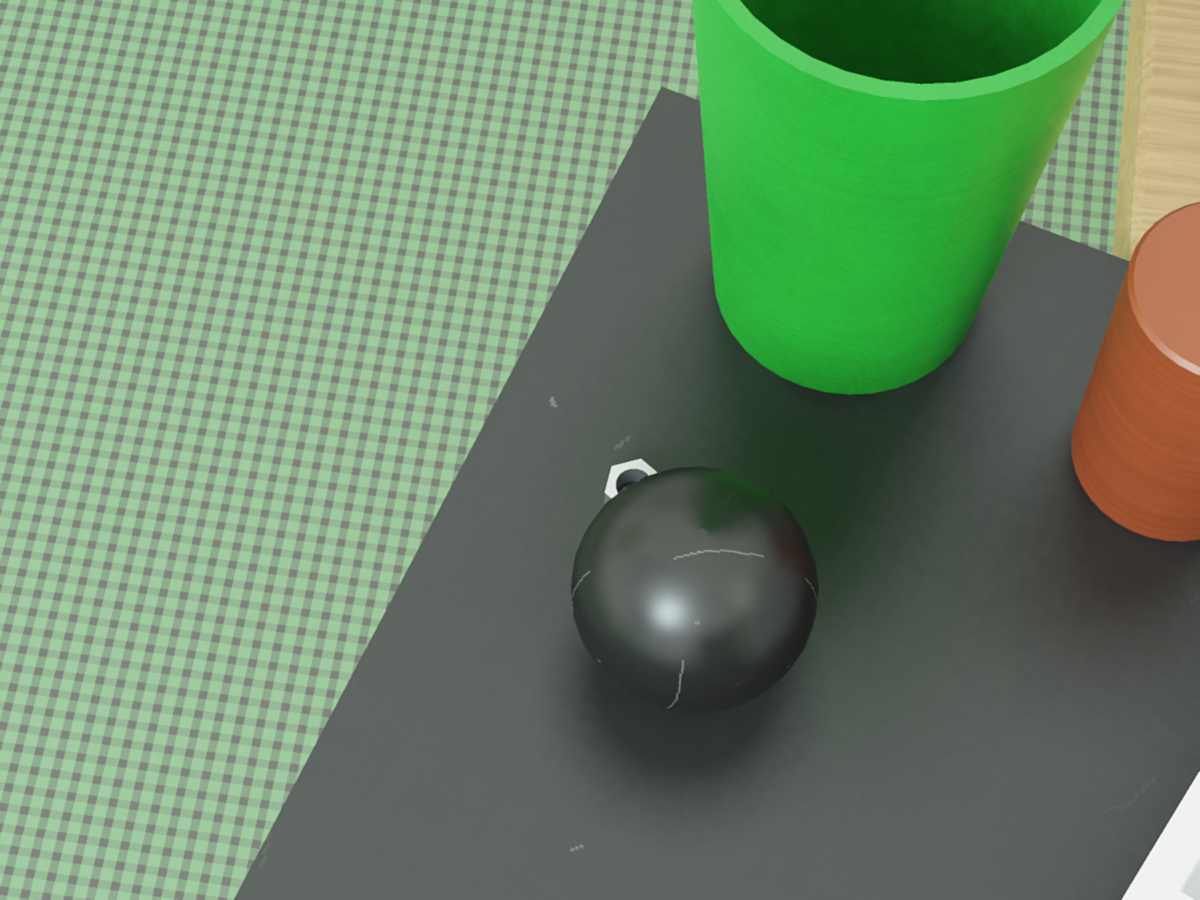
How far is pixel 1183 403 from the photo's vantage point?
0.498 metres

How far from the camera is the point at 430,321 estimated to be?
1.262 metres

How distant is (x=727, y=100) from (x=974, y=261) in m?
0.060

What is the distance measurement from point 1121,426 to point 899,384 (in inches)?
2.01

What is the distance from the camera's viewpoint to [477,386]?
4.092 feet

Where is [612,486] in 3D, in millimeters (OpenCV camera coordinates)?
(2, 7, 538)

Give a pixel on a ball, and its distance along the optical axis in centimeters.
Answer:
(694,590), 48.9 centimeters

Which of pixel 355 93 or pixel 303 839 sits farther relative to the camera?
pixel 355 93

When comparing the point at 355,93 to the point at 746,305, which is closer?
the point at 746,305

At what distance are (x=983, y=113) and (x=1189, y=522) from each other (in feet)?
0.362

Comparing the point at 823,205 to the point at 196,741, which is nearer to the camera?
the point at 823,205

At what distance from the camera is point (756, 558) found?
0.492 meters

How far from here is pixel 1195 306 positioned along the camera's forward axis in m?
0.494

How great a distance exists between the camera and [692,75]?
1.326 metres

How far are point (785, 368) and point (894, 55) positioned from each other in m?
0.061

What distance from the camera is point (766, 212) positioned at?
0.501m

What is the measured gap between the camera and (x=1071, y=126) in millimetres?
1317

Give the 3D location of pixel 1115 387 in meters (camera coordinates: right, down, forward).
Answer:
(0.090, -0.011, 0.513)
